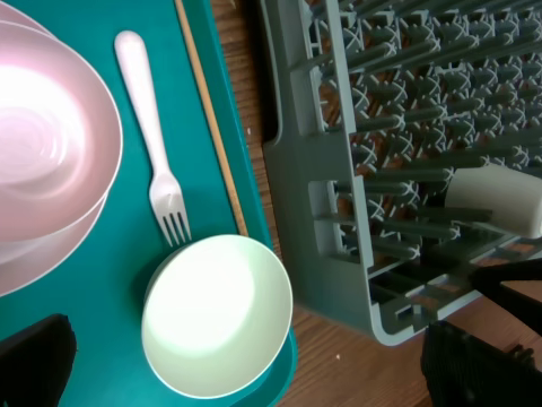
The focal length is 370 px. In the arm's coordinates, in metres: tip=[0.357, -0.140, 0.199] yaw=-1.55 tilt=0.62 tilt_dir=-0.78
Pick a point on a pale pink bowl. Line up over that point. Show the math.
Pale pink bowl: pixel (0, 124)
Going straight down, the gripper lands at: (124, 237)
Offset right in the image ≈ -0.078 m
Offset up in the image ≈ 0.078 m
Image right, in the arm's axes = (cos(yaw), sin(yaw)) = (cos(-1.55), sin(-1.55)) = (0.021, -1.000)
Image up, in the arm's axes = (-sin(yaw), cos(yaw)) = (1.000, 0.021)
Move = offset right * image right + offset up * image up = -0.078 * (0.021, -1.000) + 0.078 * (1.000, 0.021) = (0.076, 0.080) m
Target = tip + move = (0.357, -0.140) + (0.076, 0.080) = (0.433, -0.060) m
Distance to move = sqrt(0.076^2 + 0.080^2) = 0.110 m
Lined up before the move (within 0.02 m)? 0.110 >= 0.02, so no
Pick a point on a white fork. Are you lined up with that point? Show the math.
White fork: pixel (149, 135)
Going straight down, the gripper lands at: (124, 237)
Offset right in the image ≈ 0.016 m
Offset up in the image ≈ 0.078 m
Image right, in the arm's axes = (cos(yaw), sin(yaw)) = (cos(-1.55), sin(-1.55)) = (0.021, -1.000)
Image up, in the arm's axes = (-sin(yaw), cos(yaw)) = (1.000, 0.021)
Move = offset right * image right + offset up * image up = 0.016 * (0.021, -1.000) + 0.078 * (1.000, 0.021) = (0.078, -0.014) m
Target = tip + move = (0.357, -0.140) + (0.078, -0.014) = (0.435, -0.154) m
Distance to move = sqrt(0.078^2 + (-0.014)^2) = 0.079 m
Lined up (within 0.02 m)? 0.079 >= 0.02, so no
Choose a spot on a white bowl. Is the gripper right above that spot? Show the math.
White bowl: pixel (216, 317)
Going straight down, the gripper lands at: (124, 237)
Offset right in the image ≈ 0.074 m
Offset up in the image ≈ -0.070 m
Image right, in the arm's axes = (cos(yaw), sin(yaw)) = (cos(-1.55), sin(-1.55)) = (0.021, -1.000)
Image up, in the arm's axes = (-sin(yaw), cos(yaw)) = (1.000, 0.021)
Move = offset right * image right + offset up * image up = 0.074 * (0.021, -1.000) + (-0.070) * (1.000, 0.021) = (-0.068, -0.075) m
Target = tip + move = (0.357, -0.140) + (-0.068, -0.075) = (0.289, -0.215) m
Distance to move = sqrt((-0.068)^2 + (-0.075)^2) = 0.101 m
Lined up (within 0.02 m)? 0.101 >= 0.02, so no
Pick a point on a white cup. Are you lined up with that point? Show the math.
White cup: pixel (503, 198)
Going straight down, the gripper lands at: (124, 237)
Offset right in the image ≈ 0.344 m
Offset up in the image ≈ 0.034 m
Image right, in the arm's axes = (cos(yaw), sin(yaw)) = (cos(-1.55), sin(-1.55)) = (0.021, -1.000)
Image up, in the arm's axes = (-sin(yaw), cos(yaw)) = (1.000, 0.021)
Move = offset right * image right + offset up * image up = 0.344 * (0.021, -1.000) + 0.034 * (1.000, 0.021) = (0.041, -0.343) m
Target = tip + move = (0.357, -0.140) + (0.041, -0.343) = (0.398, -0.483) m
Distance to move = sqrt(0.041^2 + (-0.343)^2) = 0.345 m
Lined up (within 0.02 m)? 0.345 >= 0.02, so no
